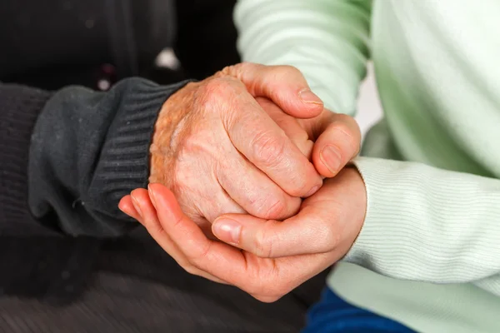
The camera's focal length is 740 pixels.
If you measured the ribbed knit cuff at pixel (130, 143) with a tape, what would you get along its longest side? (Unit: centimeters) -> 8.5 cm
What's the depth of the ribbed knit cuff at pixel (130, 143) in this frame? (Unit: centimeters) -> 45.8 cm
